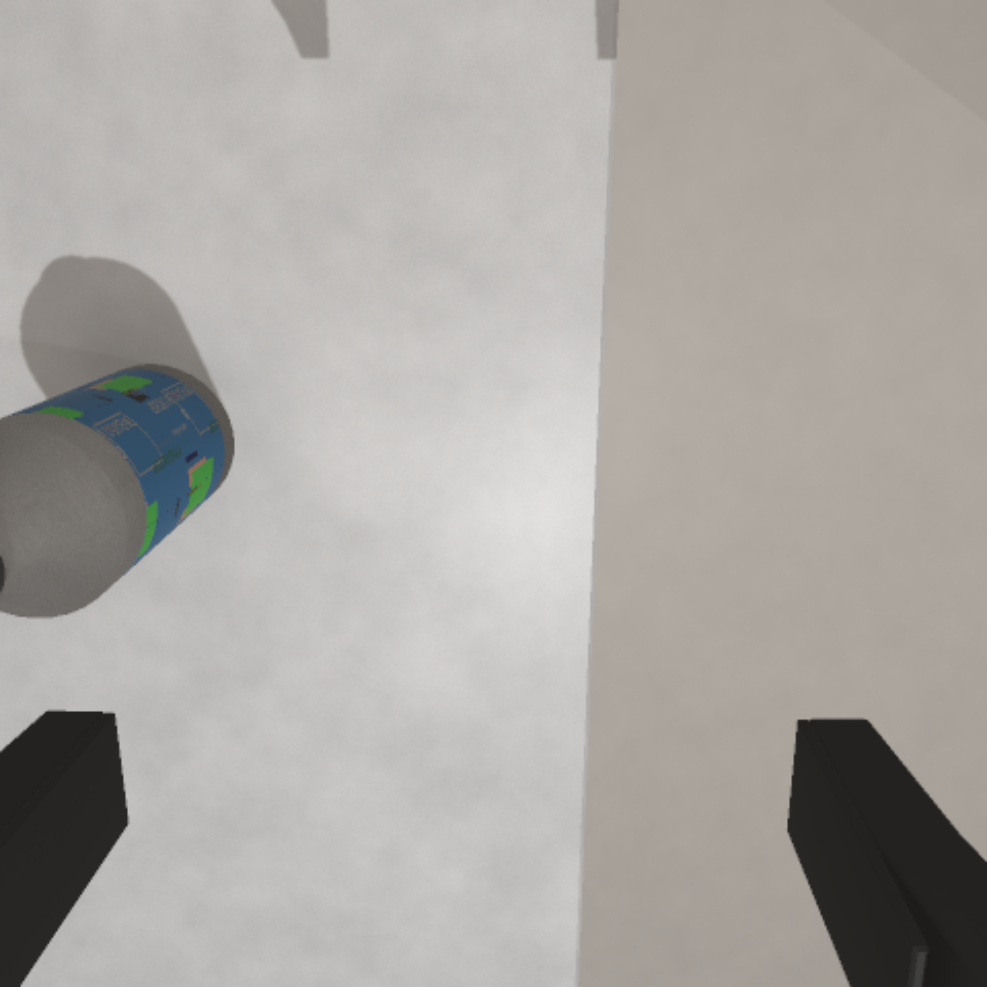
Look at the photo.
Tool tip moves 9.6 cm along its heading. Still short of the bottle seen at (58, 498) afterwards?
Yep.
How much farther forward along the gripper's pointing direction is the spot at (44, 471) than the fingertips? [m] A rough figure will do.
0.19 m.
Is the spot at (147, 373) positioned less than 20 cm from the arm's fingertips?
Nope.
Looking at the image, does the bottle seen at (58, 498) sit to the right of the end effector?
Nope.
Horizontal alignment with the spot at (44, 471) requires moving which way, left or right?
Left.
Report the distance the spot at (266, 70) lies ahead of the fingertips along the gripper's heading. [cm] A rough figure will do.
32 cm.
